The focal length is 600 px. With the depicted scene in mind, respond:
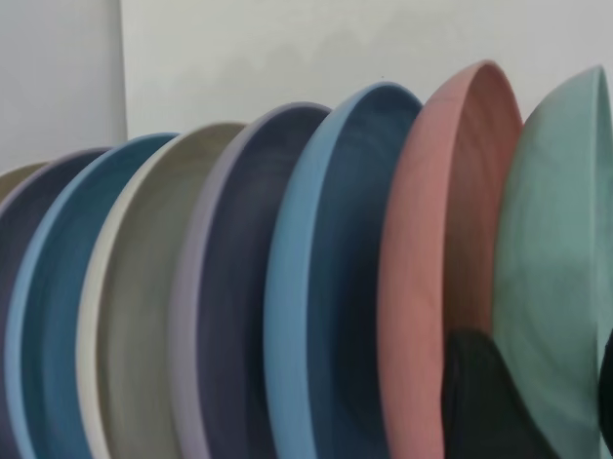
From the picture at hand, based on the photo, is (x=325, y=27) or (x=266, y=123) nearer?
(x=266, y=123)

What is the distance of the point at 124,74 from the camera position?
17.88 inches

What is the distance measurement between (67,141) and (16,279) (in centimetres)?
18.0

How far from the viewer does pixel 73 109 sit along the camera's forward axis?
1.339ft

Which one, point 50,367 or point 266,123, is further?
point 266,123

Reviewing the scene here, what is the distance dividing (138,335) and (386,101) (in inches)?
5.46

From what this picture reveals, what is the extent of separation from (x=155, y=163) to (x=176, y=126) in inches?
8.03

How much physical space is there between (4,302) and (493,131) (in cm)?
21.2

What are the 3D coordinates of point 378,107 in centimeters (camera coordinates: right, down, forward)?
(3.0, -5.2, 25.3)

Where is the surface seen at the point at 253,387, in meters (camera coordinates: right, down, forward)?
(-0.018, 0.055, 0.207)

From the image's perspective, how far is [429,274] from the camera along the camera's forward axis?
0.491 ft

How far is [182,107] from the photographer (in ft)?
1.423

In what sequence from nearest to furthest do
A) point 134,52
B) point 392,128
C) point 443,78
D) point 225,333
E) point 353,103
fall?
point 225,333 → point 353,103 → point 392,128 → point 443,78 → point 134,52

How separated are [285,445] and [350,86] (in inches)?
10.42

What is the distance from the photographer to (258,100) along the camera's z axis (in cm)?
41.0

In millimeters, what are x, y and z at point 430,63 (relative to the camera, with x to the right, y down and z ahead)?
(75, -101, 364)

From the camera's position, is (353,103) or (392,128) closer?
(353,103)

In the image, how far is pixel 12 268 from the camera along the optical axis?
245mm

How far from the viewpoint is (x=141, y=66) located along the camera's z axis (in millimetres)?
449

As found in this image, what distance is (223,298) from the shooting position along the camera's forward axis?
7.89 inches

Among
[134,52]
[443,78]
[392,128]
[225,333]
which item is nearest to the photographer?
[225,333]

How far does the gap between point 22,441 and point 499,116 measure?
22.2cm

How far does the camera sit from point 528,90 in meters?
0.341
